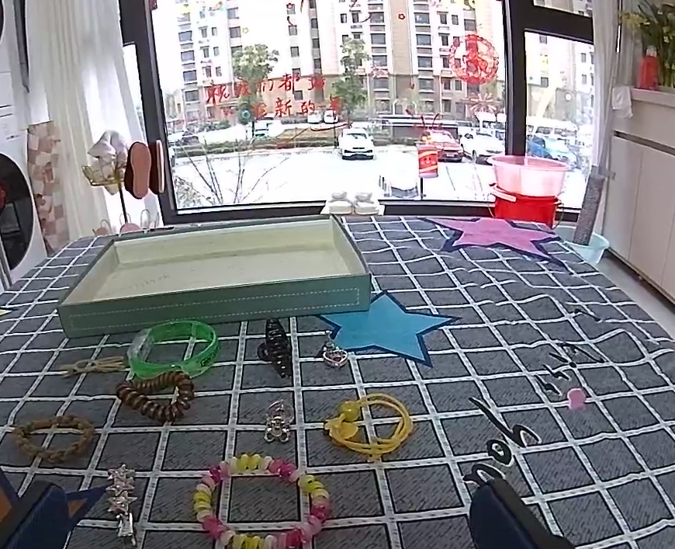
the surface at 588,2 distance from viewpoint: 189.2 centimetres
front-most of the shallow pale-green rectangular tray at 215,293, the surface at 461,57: The shallow pale-green rectangular tray at 215,293
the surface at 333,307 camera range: 42.4 centimetres
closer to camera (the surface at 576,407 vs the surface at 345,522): The surface at 345,522
